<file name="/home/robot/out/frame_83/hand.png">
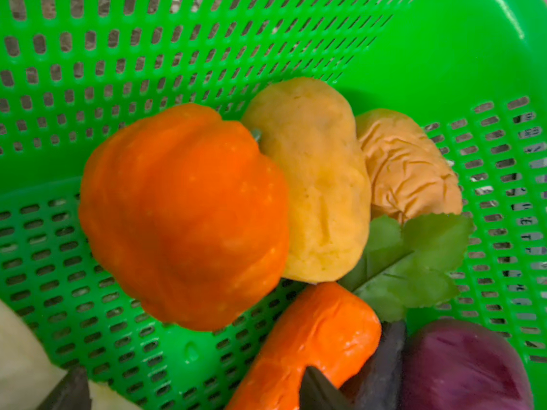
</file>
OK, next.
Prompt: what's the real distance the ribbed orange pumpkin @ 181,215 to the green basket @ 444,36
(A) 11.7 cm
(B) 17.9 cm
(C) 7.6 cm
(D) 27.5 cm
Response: (B) 17.9 cm

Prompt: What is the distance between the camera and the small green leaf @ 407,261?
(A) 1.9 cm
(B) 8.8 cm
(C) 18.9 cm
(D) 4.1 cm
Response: (C) 18.9 cm

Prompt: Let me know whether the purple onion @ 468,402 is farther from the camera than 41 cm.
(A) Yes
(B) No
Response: (B) No

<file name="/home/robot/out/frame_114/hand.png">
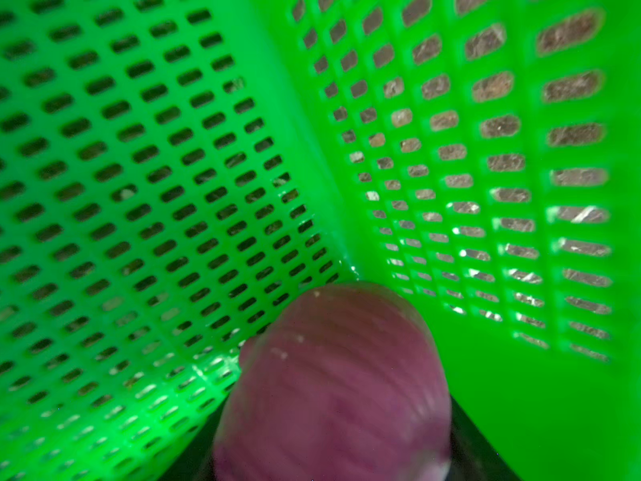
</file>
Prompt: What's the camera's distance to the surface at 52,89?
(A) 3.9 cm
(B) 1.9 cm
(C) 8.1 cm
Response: (C) 8.1 cm

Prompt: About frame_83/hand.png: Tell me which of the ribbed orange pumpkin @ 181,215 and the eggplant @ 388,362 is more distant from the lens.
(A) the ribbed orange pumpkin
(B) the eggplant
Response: (B) the eggplant

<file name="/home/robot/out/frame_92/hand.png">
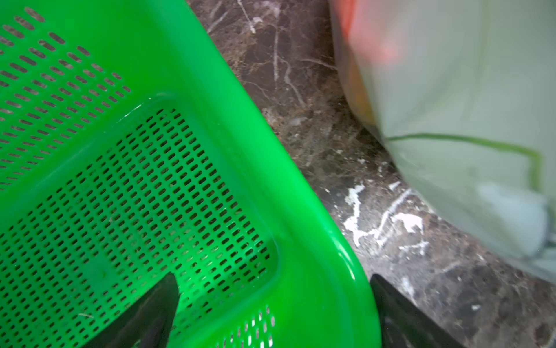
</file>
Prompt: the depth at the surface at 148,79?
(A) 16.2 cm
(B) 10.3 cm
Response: (A) 16.2 cm

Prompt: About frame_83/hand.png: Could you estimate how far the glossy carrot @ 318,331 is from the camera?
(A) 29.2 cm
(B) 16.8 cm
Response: (B) 16.8 cm

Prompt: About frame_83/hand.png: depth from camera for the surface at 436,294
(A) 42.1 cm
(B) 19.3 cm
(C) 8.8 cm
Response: (B) 19.3 cm

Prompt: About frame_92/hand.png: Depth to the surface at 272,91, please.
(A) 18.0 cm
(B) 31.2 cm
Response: (A) 18.0 cm

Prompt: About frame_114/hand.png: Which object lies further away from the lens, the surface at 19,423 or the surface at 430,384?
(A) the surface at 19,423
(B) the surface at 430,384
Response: (A) the surface at 19,423

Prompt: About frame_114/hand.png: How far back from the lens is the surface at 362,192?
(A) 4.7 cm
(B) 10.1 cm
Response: (B) 10.1 cm

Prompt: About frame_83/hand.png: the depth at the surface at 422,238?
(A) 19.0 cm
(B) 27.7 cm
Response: (A) 19.0 cm

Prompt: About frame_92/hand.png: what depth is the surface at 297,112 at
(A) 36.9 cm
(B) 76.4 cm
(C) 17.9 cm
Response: (C) 17.9 cm

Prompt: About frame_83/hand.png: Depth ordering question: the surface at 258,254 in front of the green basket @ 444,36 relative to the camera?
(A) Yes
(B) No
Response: (A) Yes

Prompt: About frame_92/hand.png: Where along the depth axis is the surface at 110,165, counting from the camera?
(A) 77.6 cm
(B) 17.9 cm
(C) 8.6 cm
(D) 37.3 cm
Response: (B) 17.9 cm

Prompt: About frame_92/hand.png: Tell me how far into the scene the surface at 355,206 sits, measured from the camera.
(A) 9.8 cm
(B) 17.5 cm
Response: (B) 17.5 cm

